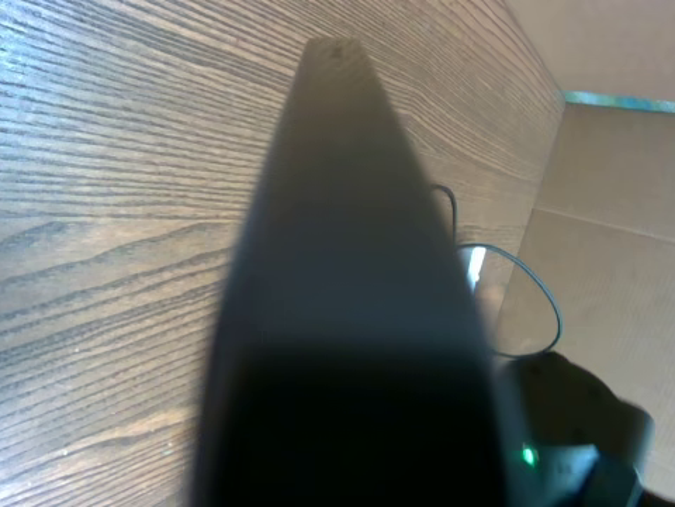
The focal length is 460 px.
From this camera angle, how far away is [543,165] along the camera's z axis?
0.923 m

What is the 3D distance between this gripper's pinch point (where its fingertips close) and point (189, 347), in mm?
199

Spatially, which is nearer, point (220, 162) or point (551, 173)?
point (220, 162)

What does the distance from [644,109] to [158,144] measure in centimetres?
92.1

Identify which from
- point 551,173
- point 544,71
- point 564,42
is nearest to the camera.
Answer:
point 564,42

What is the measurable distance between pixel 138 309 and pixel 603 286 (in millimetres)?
902

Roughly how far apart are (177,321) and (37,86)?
144mm

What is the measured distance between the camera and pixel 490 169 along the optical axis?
0.660m

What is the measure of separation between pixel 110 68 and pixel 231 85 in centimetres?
7.0

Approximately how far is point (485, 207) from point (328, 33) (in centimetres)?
46.6

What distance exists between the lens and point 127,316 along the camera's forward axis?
231mm

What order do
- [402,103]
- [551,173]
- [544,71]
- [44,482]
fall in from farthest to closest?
[551,173], [544,71], [402,103], [44,482]

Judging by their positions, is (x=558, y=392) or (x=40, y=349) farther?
(x=558, y=392)

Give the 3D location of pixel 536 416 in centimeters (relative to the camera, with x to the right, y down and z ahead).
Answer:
(9.5, 7.8, 22.8)

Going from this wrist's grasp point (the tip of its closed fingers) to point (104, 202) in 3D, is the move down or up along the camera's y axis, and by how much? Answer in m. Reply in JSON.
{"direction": "up", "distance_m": 0.058}

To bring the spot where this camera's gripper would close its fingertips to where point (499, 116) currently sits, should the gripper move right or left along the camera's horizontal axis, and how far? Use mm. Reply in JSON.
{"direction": "right", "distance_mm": 223}

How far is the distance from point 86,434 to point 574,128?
96.3cm

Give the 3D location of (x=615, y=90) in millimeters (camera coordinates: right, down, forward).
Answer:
(452, -266, 786)

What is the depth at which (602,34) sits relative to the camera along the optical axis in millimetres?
587

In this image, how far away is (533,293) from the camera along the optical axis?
0.979 m

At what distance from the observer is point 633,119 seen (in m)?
0.866

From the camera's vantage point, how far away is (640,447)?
0.222 m

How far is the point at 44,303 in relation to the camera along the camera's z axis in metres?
0.192

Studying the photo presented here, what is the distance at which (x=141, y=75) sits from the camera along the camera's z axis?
0.653ft

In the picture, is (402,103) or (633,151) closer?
(402,103)

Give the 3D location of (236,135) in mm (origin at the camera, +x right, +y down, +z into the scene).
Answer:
(-58, -67, 257)

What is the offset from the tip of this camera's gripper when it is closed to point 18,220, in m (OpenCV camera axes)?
(-0.119, -0.047, 0.079)
